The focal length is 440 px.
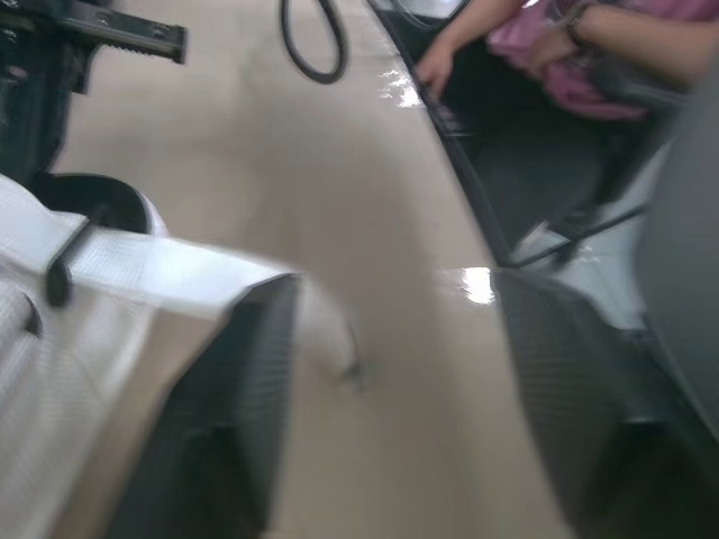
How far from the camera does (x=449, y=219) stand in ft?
0.726

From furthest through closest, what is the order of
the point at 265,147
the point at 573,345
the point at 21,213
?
1. the point at 265,147
2. the point at 21,213
3. the point at 573,345

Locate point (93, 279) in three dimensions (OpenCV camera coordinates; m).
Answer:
(-0.068, 0.003, 0.111)

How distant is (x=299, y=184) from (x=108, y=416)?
130mm

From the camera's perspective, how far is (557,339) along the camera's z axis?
7.5cm

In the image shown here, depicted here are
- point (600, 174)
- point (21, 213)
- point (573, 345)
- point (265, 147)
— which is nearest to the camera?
point (573, 345)

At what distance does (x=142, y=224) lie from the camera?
16.1 cm

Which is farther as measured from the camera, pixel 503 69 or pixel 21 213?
pixel 503 69

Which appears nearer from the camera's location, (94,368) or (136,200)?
(94,368)

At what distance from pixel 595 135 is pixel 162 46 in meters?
0.872

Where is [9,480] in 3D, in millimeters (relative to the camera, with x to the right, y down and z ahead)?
(-80, 48, 99)

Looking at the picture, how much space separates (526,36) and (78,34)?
2.985 feet

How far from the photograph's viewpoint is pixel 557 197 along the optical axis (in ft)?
2.716

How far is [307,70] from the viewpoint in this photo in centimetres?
28.5

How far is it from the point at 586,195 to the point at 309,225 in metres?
0.797

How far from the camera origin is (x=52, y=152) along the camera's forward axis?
16.8 cm

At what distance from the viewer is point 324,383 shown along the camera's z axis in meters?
0.152

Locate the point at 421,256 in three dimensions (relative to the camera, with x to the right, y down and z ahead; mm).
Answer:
(27, -5, 201)

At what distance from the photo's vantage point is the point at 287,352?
9.0cm

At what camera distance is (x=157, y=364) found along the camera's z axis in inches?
5.77

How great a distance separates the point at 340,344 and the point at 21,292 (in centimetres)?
9.7

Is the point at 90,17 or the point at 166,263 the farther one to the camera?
the point at 90,17

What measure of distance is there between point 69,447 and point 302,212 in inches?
5.02
